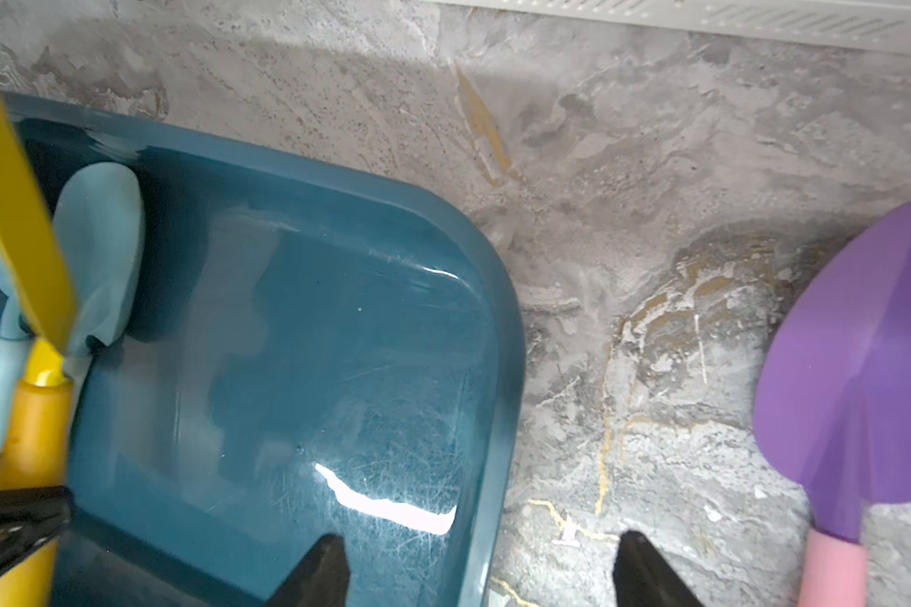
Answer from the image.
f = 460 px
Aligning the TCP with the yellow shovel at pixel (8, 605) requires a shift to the left.
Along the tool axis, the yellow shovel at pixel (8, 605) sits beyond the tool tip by 4.7cm.
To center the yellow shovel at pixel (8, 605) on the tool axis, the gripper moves 18.9cm left and 9.4cm down.
